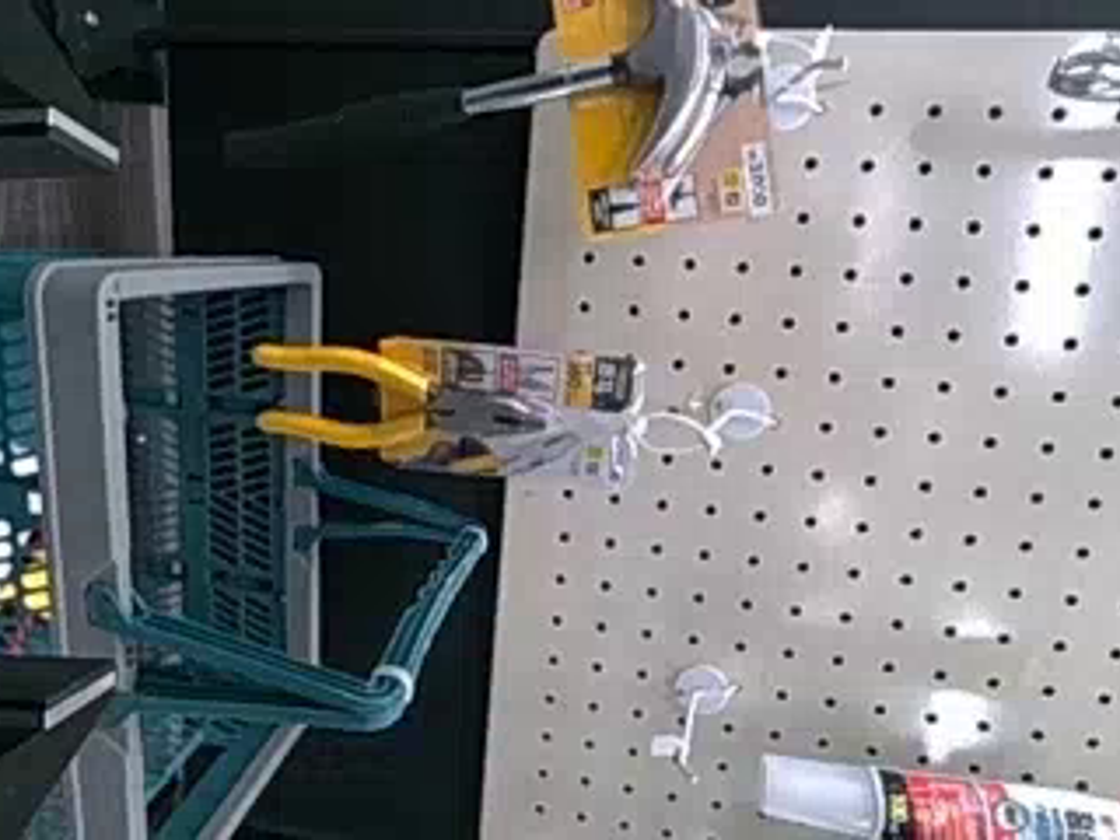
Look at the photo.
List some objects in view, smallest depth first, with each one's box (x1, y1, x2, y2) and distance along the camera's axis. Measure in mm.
shiny metal tool: [224, 0, 760, 182], 331 mm
yellow handled pliers: [252, 343, 546, 448], 386 mm
white pegboard hook: [760, 28, 847, 133], 404 mm
white pegboard hook: [630, 382, 777, 458], 441 mm
white pegboard hook: [651, 665, 738, 784], 477 mm

